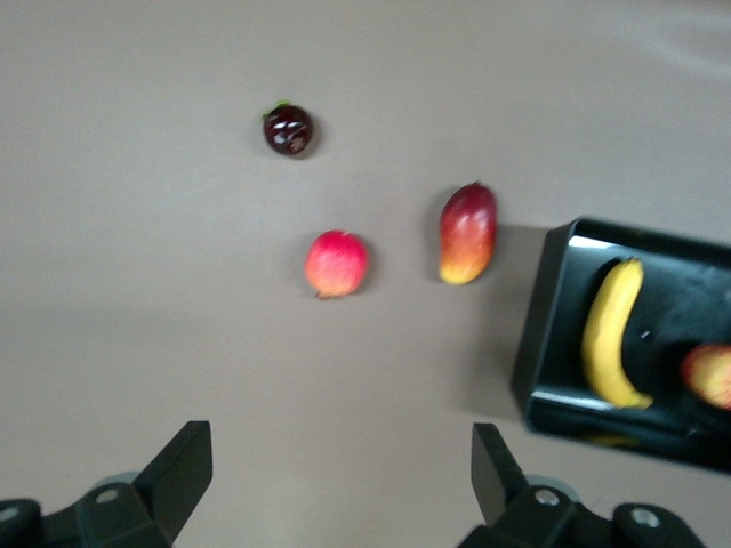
Which way and how far, on each of its three axes, should the hand travel to reach the dark round fruit seen at x=288, y=125? Measure in mm. Tell me briefly.
Answer: 85 mm left, 211 mm up and 375 mm forward from the fingertips.
How far ahead, along the approach direction, is the pinkish-red fruit seen at x=336, y=263 from the gripper fingers? Measure in mm. Tell me briefly.
Answer: 351 mm along the approach axis.
Distance and direction, both horizontal and vertical, from the gripper's aim to the pinkish-red fruit seen at x=336, y=263? Measure in mm. Tell me briefly.
Answer: That's 28 mm left and 50 mm up.
